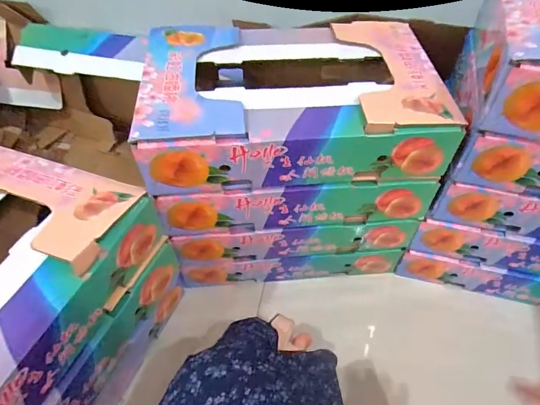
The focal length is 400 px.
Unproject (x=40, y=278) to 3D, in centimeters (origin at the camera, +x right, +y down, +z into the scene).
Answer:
(-23.9, 7.9, 44.1)

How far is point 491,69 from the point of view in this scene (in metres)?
0.457

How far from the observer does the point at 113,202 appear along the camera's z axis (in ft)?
1.648

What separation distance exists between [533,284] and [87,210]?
28.21 inches

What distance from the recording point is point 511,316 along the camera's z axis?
70.4 centimetres

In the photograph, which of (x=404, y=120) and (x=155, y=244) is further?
(x=155, y=244)

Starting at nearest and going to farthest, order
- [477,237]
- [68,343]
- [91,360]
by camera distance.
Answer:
[68,343] < [91,360] < [477,237]

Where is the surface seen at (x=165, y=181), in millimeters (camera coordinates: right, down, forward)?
(-128, -25, 509)

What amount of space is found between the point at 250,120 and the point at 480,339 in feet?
1.794

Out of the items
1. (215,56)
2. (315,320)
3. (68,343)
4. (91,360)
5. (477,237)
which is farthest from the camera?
(315,320)

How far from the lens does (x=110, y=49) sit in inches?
31.84

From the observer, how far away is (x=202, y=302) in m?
0.745

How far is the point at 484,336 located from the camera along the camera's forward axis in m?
0.674

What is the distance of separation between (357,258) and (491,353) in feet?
0.904

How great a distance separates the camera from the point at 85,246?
44.7cm

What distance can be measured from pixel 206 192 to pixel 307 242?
0.654ft

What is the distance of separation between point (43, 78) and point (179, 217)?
1.921 feet

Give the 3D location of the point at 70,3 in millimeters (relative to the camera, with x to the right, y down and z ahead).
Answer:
(-424, -425, 898)

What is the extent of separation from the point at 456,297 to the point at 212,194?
1.632 feet

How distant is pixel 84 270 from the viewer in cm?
44.7

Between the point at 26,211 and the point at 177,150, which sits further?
the point at 26,211

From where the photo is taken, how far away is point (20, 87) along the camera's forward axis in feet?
3.156

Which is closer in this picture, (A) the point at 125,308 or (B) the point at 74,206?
(B) the point at 74,206
